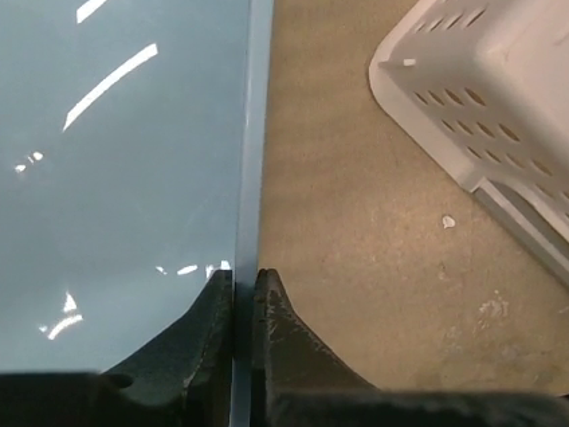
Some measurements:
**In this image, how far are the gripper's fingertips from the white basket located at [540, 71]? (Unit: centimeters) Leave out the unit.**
9.3

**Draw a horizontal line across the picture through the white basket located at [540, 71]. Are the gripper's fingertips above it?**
no

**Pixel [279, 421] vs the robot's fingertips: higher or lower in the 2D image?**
lower

